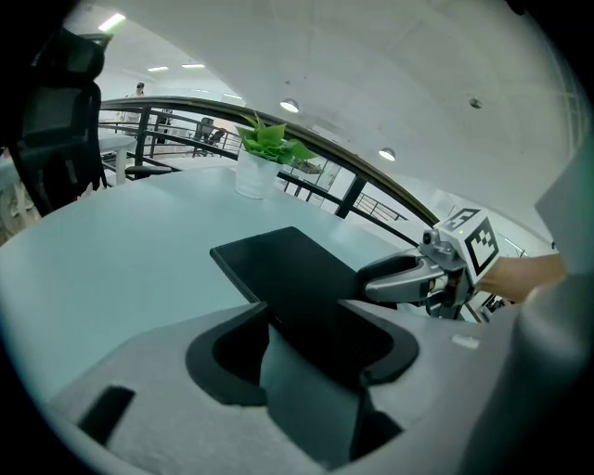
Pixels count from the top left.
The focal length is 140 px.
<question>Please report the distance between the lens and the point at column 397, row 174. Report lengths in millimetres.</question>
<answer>Around 4115 millimetres.</answer>
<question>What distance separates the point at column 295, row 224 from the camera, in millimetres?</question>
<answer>Around 309 millimetres.</answer>
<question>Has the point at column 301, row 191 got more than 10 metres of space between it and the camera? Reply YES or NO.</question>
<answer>NO.</answer>
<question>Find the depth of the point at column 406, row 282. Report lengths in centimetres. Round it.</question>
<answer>Around 14 centimetres.</answer>
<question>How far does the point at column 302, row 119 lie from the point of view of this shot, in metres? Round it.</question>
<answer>Around 4.68 metres.</answer>
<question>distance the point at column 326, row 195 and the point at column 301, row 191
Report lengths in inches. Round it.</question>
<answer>Around 263 inches.</answer>
